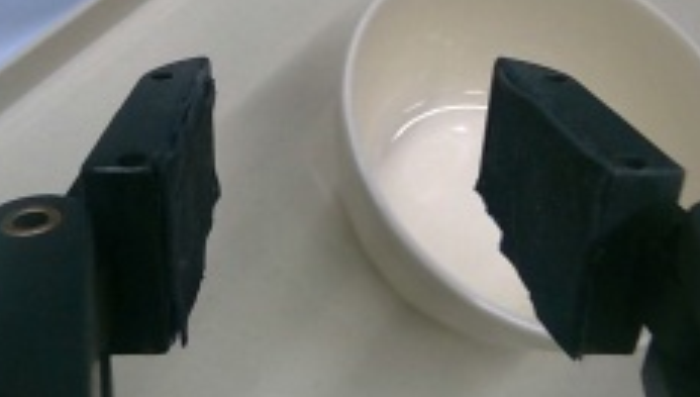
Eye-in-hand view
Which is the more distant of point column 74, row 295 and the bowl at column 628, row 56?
the bowl at column 628, row 56
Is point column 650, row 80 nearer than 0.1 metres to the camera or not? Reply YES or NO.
NO
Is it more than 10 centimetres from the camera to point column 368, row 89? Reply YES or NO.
YES
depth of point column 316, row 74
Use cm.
24.2 centimetres
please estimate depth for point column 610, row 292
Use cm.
8.6 centimetres
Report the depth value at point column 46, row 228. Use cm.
7.3 centimetres
